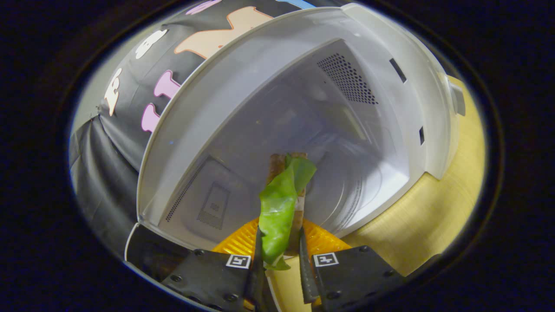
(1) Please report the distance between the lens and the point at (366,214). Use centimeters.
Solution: 13 cm
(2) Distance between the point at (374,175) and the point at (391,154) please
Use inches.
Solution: 2 in
